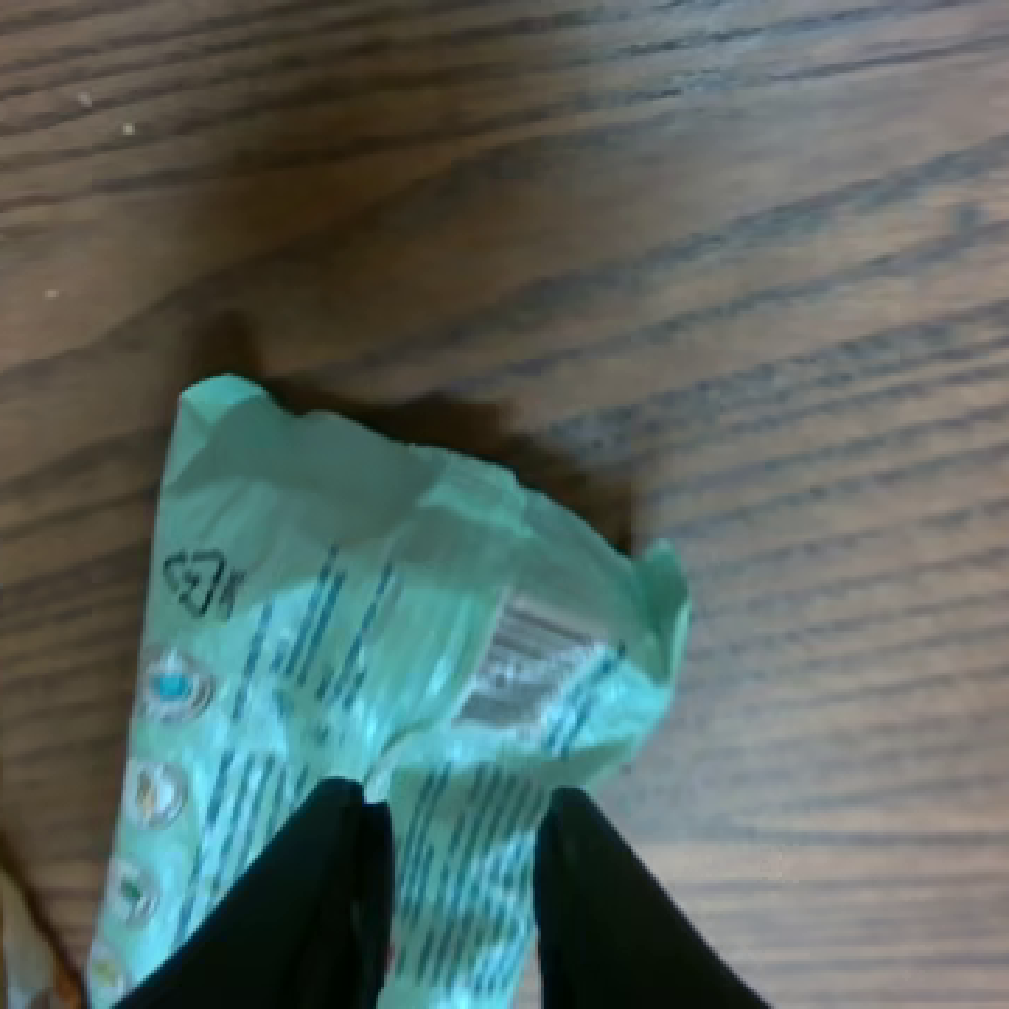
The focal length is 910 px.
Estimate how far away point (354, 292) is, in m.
0.13
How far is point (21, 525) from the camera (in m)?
0.15
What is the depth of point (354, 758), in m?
0.13
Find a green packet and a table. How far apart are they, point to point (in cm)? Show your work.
Green packet: pixel (368, 632), depth ~ 12.5 cm
Table: pixel (901, 334), depth ~ 12.8 cm
Offset across the image ~ 8.6 cm
Depth offset = 12.8 - 12.5 = 0.3 cm
Total distance = sqrt(offset across the image**2 + depth offset**2) = sqrt(8.6**2 + 0.3**2) = 8.6 cm
